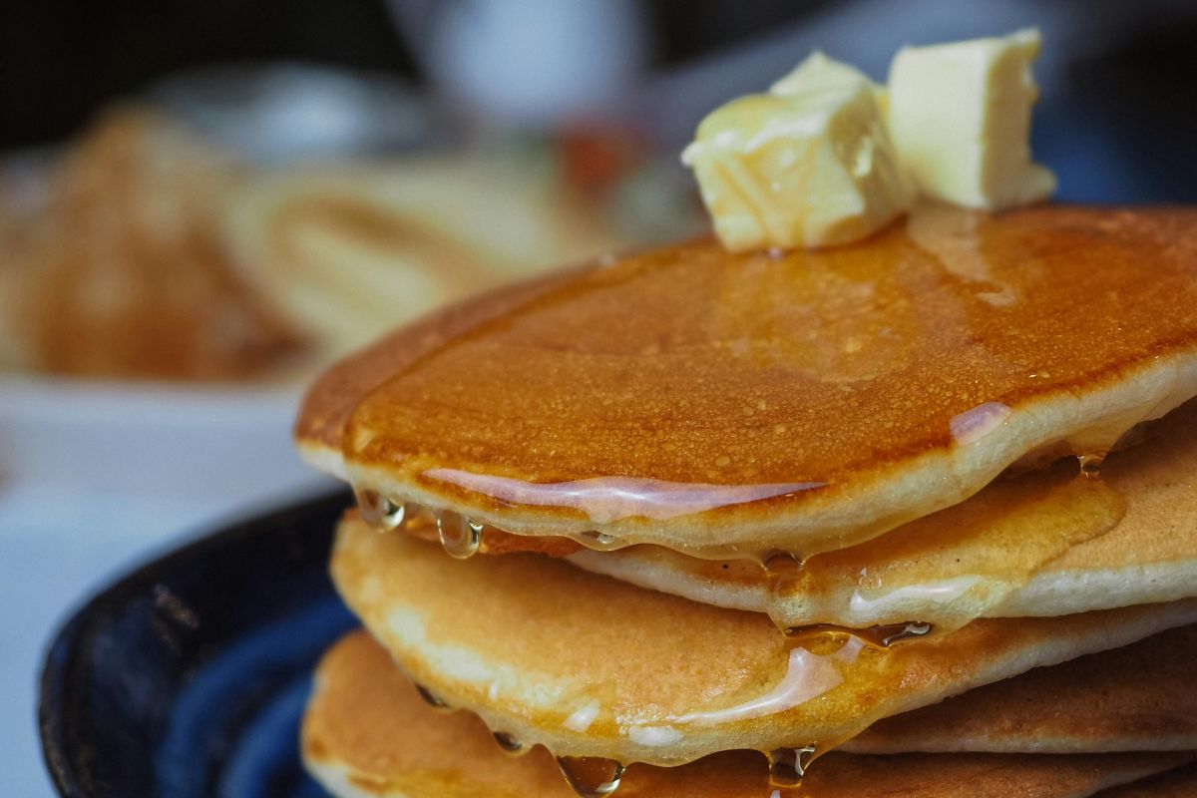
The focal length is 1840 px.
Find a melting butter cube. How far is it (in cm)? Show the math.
Pixel: (800, 162)
Edge pixels: (699, 186), (888, 143)
Apparent size = √((888 - 699)² + (186 - 143)²) = 194 px
Actual size ≈ 2.0 cm
Distance from the camera = focal length × actual size / apparent size = 1840 × 2.0 / 194 = 19.0 cm
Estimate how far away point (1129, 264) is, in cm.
17.8
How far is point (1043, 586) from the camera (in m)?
0.160
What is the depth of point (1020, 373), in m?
0.160
